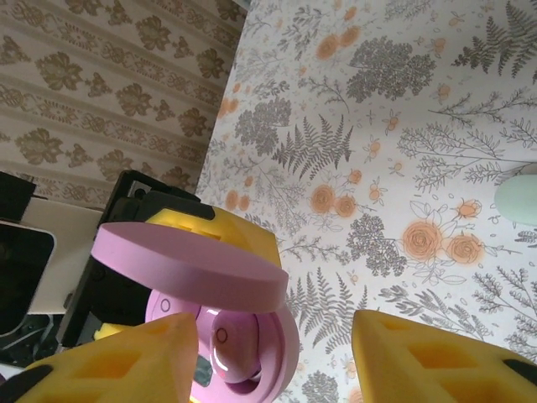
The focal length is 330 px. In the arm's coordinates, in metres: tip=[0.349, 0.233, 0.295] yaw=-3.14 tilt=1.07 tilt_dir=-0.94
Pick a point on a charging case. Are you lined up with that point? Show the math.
Charging case: pixel (190, 270)
Where the gripper would land if it went straight down: (279, 326)
Gap right in the image ≈ 0.009 m (measured in the arm's xy plane; from this camera angle, the point appears left of the landing spot)
Gap up in the image ≈ 0.012 m
Image right, in the arm's axes = (cos(yaw), sin(yaw)) = (cos(-3.14), sin(-3.14)) = (-1.000, -0.002)
Image up, in the arm's axes = (-sin(yaw), cos(yaw)) = (0.002, -1.000)
Move = gap right * image right + gap up * image up = 0.009 * (-1.000, -0.002) + 0.012 * (0.002, -1.000) = (-0.009, -0.012) m
Goal = tip + move = (0.349, 0.233) + (-0.009, -0.012) = (0.340, 0.221) m
Distance to move = sqrt((-0.009)^2 + (-0.012)^2) = 0.015 m
Lined up (within 0.02 m)? 0.015 < 0.02, so yes
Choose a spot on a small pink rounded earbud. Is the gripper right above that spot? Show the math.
Small pink rounded earbud: pixel (236, 331)
Where the gripper would land if it went straight down: (279, 326)
Gap right in the image ≈ -0.008 m
Gap up in the image ≈ -0.002 m
Image right, in the arm's axes = (cos(yaw), sin(yaw)) = (cos(-3.14), sin(-3.14)) = (-1.000, -0.002)
Image up, in the arm's axes = (-sin(yaw), cos(yaw)) = (0.002, -1.000)
Move = gap right * image right + gap up * image up = -0.008 * (-1.000, -0.002) + (-0.002) * (0.002, -1.000) = (0.008, 0.002) m
Goal = tip + move = (0.349, 0.233) + (0.008, 0.002) = (0.357, 0.235) m
Distance to move = sqrt(0.008^2 + 0.002^2) = 0.008 m
Lined up (within 0.02 m)? 0.008 < 0.02, so yes
